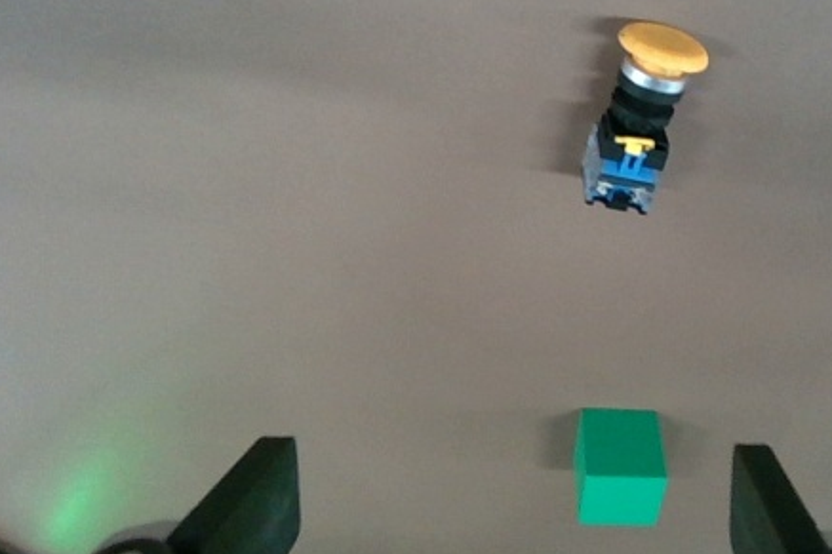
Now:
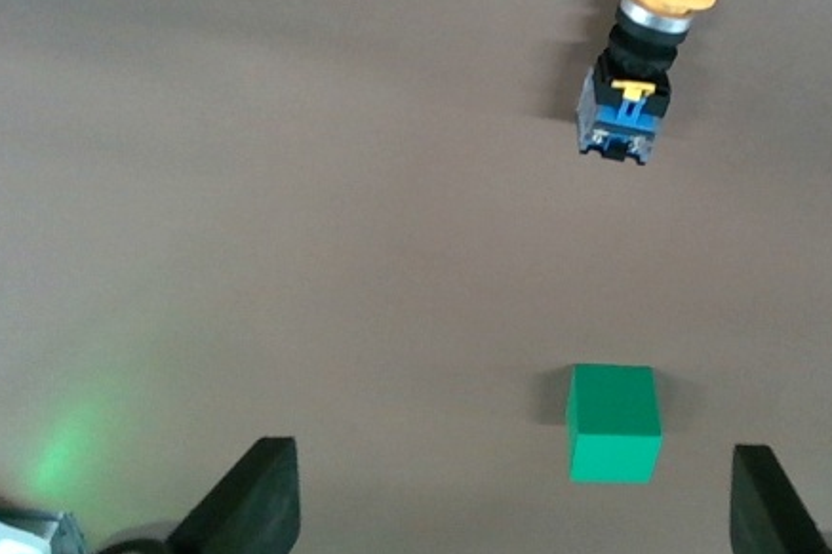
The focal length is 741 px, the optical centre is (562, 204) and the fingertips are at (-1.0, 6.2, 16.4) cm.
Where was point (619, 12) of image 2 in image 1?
[621, 75]
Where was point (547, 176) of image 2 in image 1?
[554, 225]
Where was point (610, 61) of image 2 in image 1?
[612, 119]
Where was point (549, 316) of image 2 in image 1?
[557, 361]
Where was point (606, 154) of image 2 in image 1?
[610, 204]
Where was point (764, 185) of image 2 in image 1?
[758, 233]
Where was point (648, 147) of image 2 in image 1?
[648, 198]
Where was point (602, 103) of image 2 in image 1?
[606, 157]
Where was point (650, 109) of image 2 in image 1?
[650, 163]
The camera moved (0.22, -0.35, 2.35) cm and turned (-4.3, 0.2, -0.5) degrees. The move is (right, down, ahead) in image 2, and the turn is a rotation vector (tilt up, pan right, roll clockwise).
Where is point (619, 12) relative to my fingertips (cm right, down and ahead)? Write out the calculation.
Same point in image 1: (621, 75)
Lens distortion: small
With the camera's turn undone = (621, 75) rotated by (4.3, -0.2, 0.5) degrees = (621, 17)
Disparity in y = 17 - 12 = 5 px, too small to triangulate
Estimated depth ≈ 28.4 cm
Right of the camera = (x - centre x) * depth / focal length = (619 - 562) * 28.4 / 741 = 2.2 cm
Down from the camera = (y - centre y) * depth / focal length = (12 - 204) * 28.4 / 741 = -7.4 cm
From the fingertips = (right, down, depth) - fingertips = (2.2, -7.4, 28.4) - (-1.0, 6.2, 16.4) = (3.2, -13.6, 12.0) cm
Would closing now pinch that exact spot? no
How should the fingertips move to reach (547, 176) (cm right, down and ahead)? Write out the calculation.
Same point in image 1: (554, 225)
Lens distortion: small
With the camera's turn undone = (554, 225) rotated by (4.3, -0.2, 0.5) degrees = (551, 169)
Disparity in y = 169 - 176 = -7 px, too small to triangulate
Estimated depth ≈ 35.9 cm
Right of the camera = (x - centre x) * depth / focal length = (547 - 562) * 35.9 / 741 = -0.7 cm
Down from the camera = (y - centre y) * depth / focal length = (176 - 204) * 35.9 / 741 = -1.4 cm
From the fingertips = (right, down, depth) - fingertips = (-0.7, -1.4, 35.9) - (-1.0, 6.2, 16.4) = (0.3, -7.6, 19.5) cm
Would closing now pinch that exact spot? no
